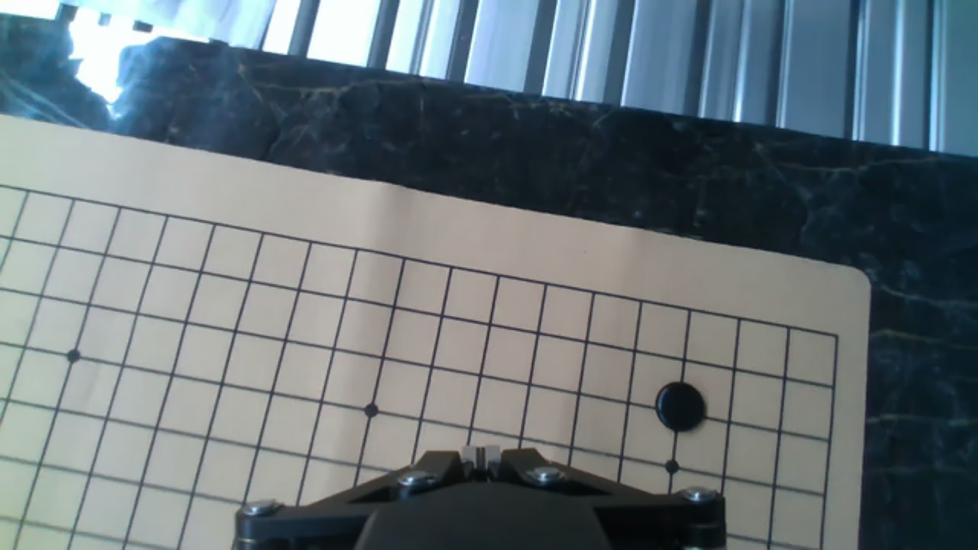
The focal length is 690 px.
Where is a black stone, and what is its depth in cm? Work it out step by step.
Pixel: (680, 404)
Opposite edges: (681, 382), (681, 431)
Size in the image = 431 - 382 = 49 px
True size ≈ 2.1 cm
Depth = focal length · true size / size in the image = 690 · 2.1 / 49 = 29.6 cm
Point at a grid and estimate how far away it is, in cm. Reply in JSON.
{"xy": [242, 364], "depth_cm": 31.2}
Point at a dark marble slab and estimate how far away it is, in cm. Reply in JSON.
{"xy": [861, 205], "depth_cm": 33.5}
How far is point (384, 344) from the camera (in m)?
0.315
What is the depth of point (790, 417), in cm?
31.1
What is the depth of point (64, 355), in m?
0.311
